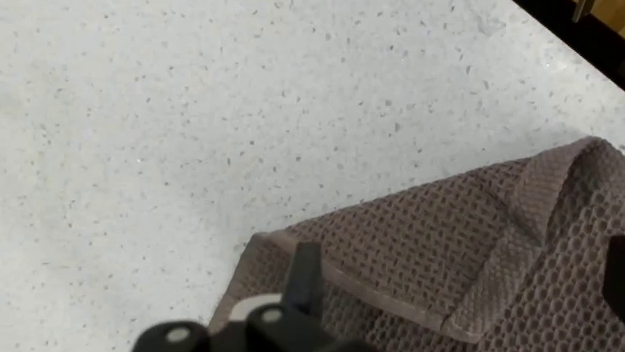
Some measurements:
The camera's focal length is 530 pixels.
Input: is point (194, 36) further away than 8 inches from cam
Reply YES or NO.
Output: YES
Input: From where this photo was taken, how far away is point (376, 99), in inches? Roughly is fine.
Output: 10 inches
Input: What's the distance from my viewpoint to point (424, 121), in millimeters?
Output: 241 millimeters
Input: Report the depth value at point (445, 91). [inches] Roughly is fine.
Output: 9 inches
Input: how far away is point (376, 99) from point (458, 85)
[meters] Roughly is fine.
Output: 0.04 meters
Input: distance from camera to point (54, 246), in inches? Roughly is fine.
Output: 13 inches
